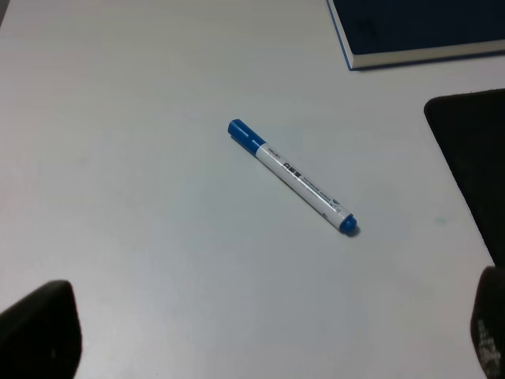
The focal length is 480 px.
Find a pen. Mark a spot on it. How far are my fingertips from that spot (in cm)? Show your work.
Where the fingertips would meet: at (270, 309), depth ≈ 12.4 cm
Pen: at (292, 176), depth ≈ 38.3 cm
Forward = object depth − fingertip depth = 38.3 − 12.4 = 25.9 cm
Right of the fingertips ≈ 2.5 cm
Down from the fingertips ≈ -4.3 cm
Straight-line distance = √(forward² + right² + down²) = √(25.9² + 2.5² + (-4.3)²) = 26.4 cm
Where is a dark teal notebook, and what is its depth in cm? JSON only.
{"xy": [418, 27], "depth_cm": 48.3}
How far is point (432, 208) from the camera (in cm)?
38.8
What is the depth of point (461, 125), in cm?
43.1
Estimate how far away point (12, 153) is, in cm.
40.6
